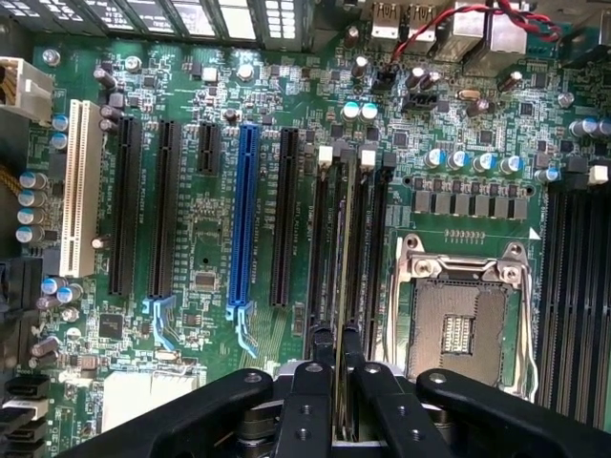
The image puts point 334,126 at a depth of 7.7 in.
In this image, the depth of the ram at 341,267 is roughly 7.5 in.
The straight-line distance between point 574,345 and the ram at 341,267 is 5.3 in.
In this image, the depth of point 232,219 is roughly 7.7 in.
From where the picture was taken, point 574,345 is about 7.9 in away.
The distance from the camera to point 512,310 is 7.8 in.
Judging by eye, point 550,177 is 7.5 in from the camera.
